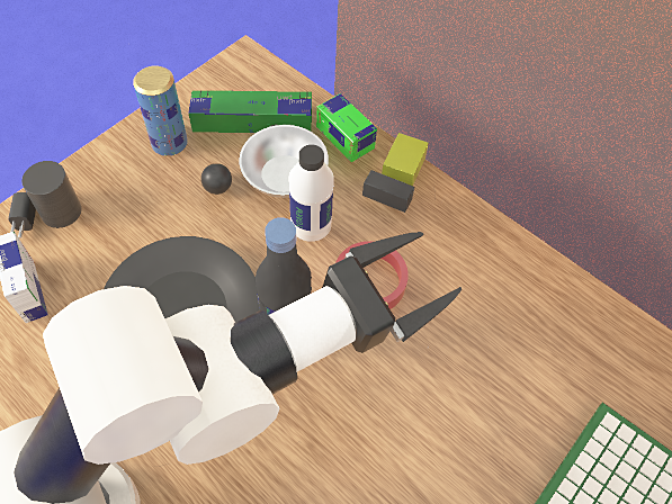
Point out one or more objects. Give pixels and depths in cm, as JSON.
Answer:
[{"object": "box", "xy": [346, 127], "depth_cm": 97.7}, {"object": "charger", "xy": [21, 213], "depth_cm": 90.0}, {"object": "bottle", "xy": [311, 195], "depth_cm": 84.3}, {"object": "ball", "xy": [216, 179], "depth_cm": 93.4}]

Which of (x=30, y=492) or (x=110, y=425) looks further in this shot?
(x=30, y=492)

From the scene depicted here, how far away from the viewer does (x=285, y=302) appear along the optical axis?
0.73 m

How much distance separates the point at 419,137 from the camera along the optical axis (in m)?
1.41

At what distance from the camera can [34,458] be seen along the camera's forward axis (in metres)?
0.56

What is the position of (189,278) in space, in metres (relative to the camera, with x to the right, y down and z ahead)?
(-0.189, 0.034, 0.894)

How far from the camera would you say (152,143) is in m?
0.98

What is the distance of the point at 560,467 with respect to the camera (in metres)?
0.78

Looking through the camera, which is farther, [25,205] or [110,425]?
[25,205]

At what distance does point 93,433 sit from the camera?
46.9cm

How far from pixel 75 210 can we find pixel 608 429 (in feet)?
2.34

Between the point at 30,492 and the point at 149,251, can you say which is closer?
the point at 30,492

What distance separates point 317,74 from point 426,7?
1.20 meters

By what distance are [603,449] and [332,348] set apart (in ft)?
1.22

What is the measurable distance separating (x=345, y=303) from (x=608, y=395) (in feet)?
1.32

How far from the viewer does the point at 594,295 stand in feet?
2.97

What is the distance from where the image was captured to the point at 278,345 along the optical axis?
22.90 inches

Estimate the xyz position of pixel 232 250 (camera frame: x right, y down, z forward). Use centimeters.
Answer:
(-13.4, -0.2, 89.6)
